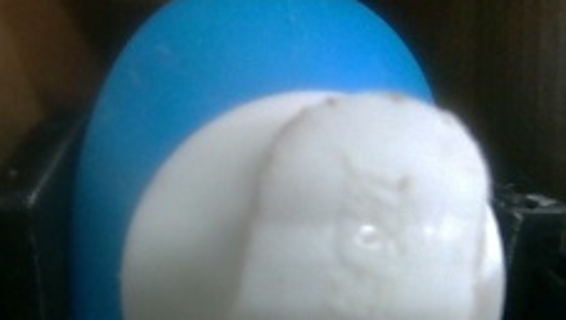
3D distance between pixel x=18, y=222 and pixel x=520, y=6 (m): 0.08
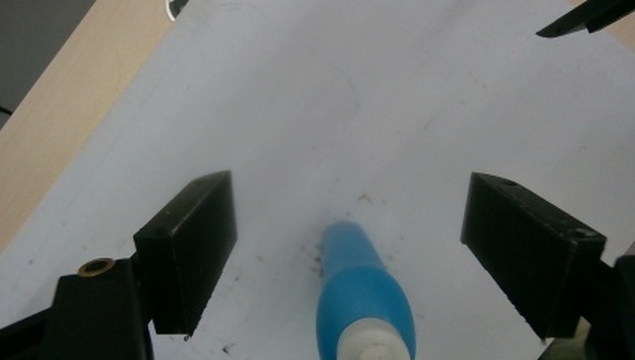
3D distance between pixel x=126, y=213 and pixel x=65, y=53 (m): 0.19
